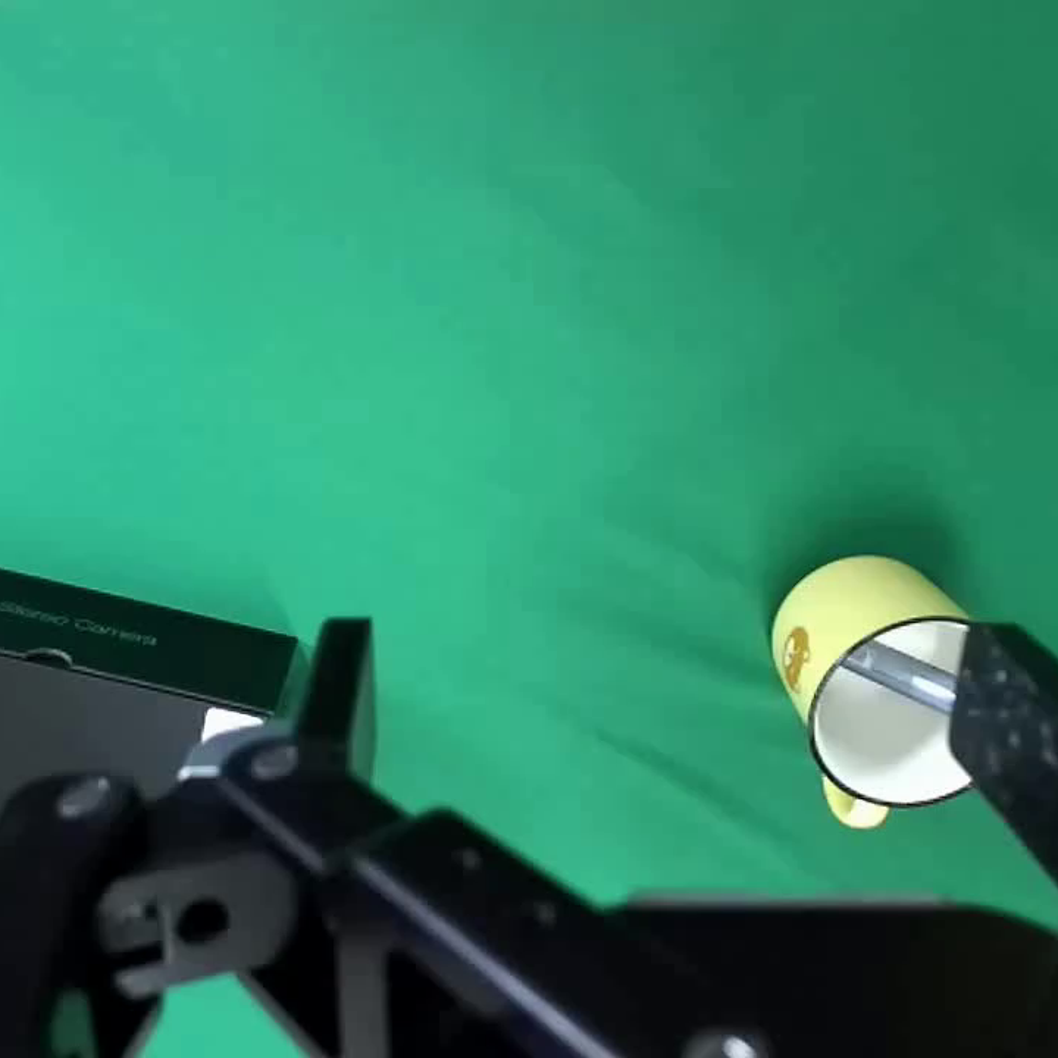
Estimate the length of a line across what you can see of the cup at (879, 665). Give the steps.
Physical size ≈ 11.6 cm
Edges: (839, 559), (931, 801)
Apparent size = √((931 - 839)² + (801 - 559)²) = 259 px
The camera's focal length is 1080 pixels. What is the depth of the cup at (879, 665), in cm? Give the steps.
Distance = focal length · physical size / apparent size = 1080 · 11.6 / 259 = 48.4 cm
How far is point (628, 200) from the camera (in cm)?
46.9
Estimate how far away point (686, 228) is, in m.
0.474
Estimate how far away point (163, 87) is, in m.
0.454
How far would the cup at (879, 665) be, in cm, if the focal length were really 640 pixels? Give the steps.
Distance = focal length · physical size / apparent size = 640 · 11.6 / 259 = 28.7 cm
